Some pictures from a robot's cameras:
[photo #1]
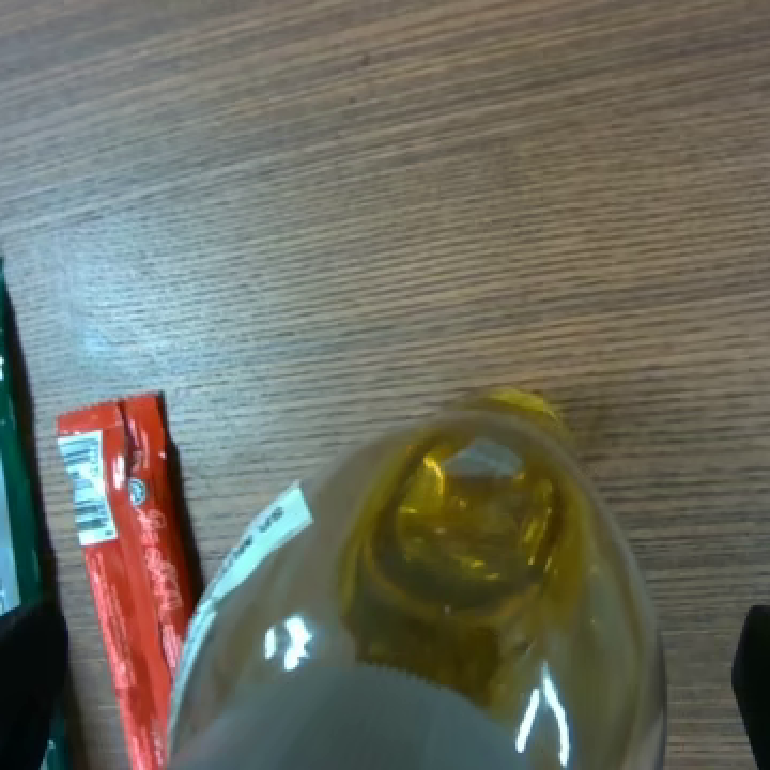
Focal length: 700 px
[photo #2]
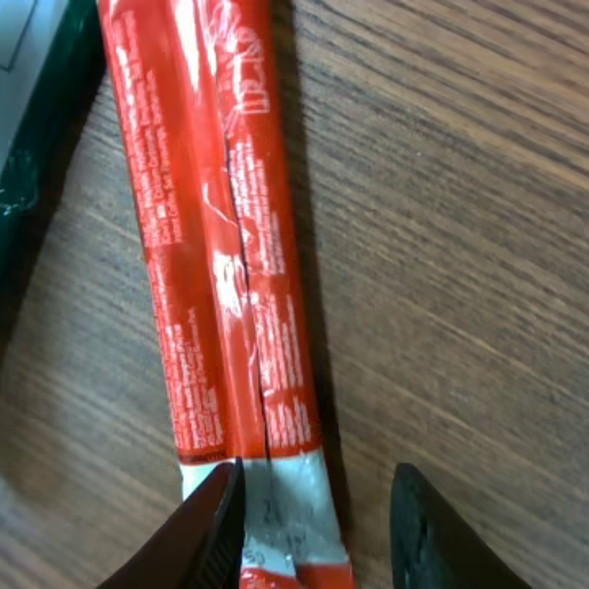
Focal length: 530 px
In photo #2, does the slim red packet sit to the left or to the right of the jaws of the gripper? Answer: left
